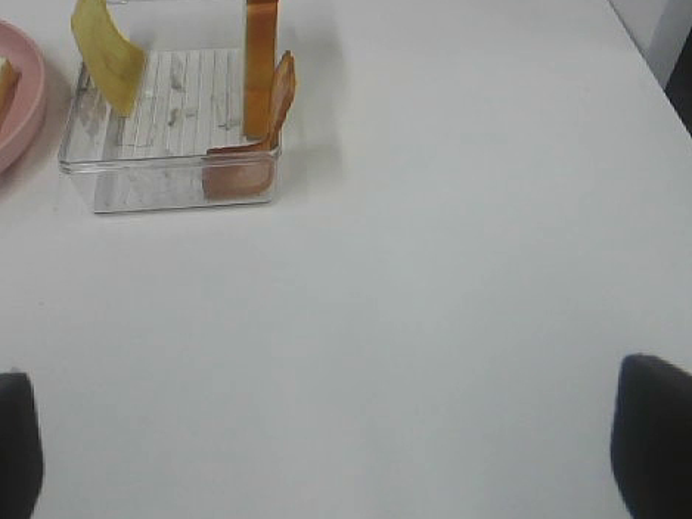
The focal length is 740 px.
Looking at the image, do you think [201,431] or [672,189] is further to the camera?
[672,189]

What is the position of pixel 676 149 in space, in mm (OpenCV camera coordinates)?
(222, -74, 507)

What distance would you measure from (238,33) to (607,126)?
0.29m

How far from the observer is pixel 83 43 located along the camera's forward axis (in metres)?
0.48

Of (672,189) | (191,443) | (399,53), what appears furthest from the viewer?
(399,53)

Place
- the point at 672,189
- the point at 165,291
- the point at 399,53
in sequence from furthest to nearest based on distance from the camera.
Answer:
the point at 399,53, the point at 672,189, the point at 165,291

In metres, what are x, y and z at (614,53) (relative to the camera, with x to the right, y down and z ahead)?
(0.206, -0.159, 0.572)

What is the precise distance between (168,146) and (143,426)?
0.21 metres

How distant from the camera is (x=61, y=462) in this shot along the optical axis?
1.201ft

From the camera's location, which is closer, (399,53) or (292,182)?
(292,182)

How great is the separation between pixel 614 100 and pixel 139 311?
36.3cm

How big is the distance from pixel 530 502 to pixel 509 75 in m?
0.32

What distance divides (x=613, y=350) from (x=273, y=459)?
0.19 meters

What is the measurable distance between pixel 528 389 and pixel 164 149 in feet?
0.94

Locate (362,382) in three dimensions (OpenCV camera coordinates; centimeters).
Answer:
(0.8, 6.5, 39.4)

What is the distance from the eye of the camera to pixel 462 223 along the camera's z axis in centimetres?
46.4

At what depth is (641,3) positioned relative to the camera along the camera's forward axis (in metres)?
0.58

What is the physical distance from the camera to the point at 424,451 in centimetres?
37.1

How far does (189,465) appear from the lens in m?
0.36

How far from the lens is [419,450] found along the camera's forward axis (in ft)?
1.22

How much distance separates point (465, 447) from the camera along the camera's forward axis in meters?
0.37

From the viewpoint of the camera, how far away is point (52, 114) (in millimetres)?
530

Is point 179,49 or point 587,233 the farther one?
point 179,49
